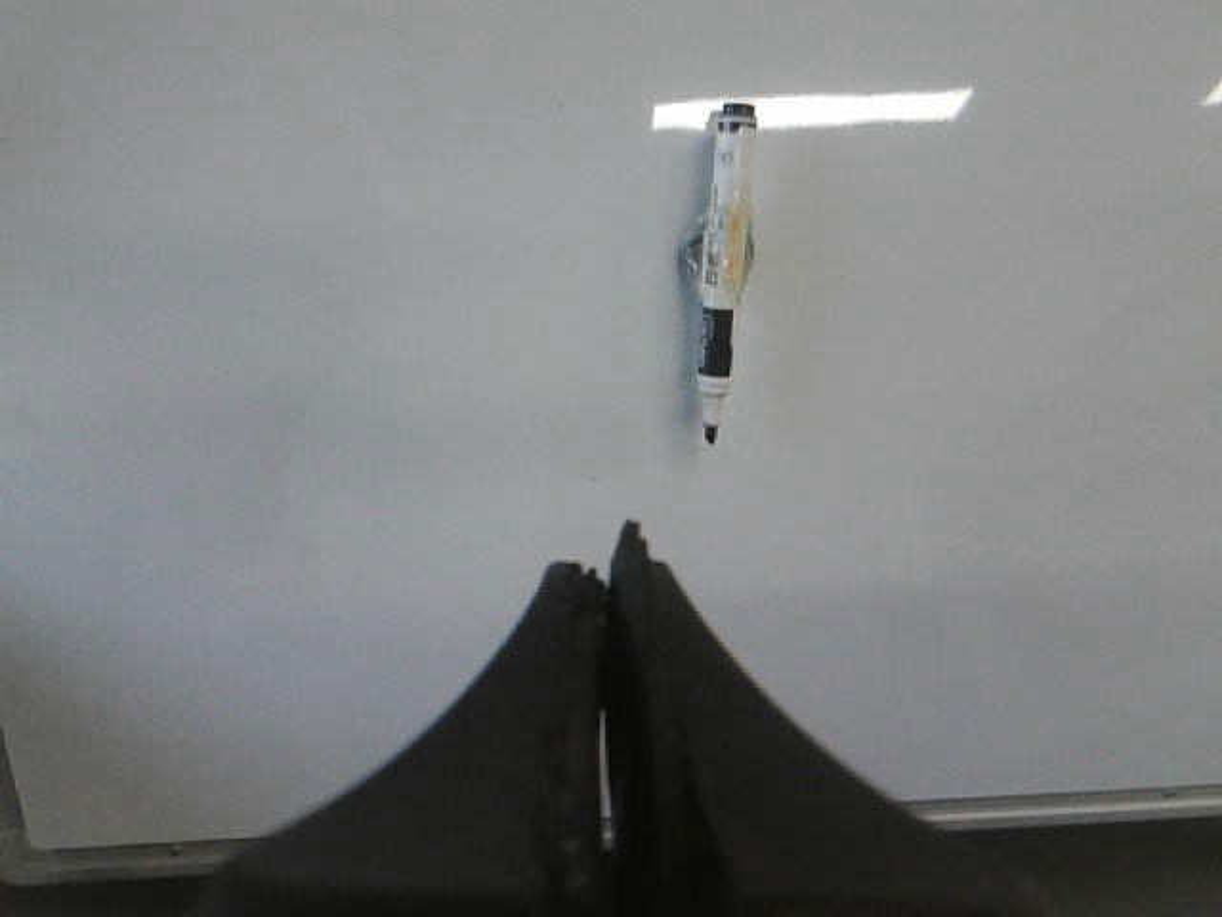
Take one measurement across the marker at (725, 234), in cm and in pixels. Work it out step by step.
Physical size ~ 13.4 cm
Opposite edges: (713, 442), (733, 104)
Size in pixels = sqrt((733 - 713)**2 + (442 - 104)**2) = 339 px
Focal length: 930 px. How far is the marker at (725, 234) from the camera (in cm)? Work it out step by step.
Distance = focal length * physical size / size in pixels = 930 * 13.4 / 339 = 36.8 cm
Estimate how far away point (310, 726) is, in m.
0.443
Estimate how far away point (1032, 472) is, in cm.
42.0
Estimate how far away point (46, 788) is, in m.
0.447
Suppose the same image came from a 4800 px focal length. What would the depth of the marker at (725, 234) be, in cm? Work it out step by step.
Distance = focal length * physical size / size in pixels = 4800 * 13.4 / 339 = 189.7 cm
